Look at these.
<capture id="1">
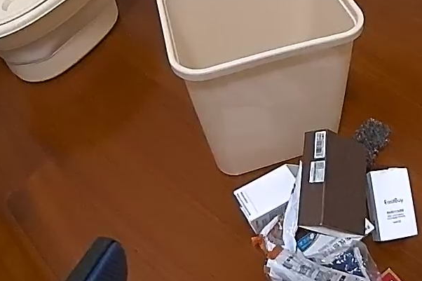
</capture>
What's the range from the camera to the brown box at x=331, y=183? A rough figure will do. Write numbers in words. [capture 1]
Fifty-five centimetres
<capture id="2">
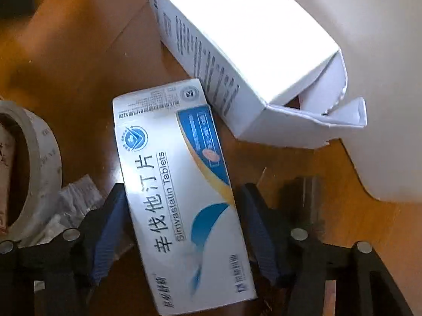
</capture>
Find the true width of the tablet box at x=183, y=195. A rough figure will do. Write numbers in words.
Five centimetres
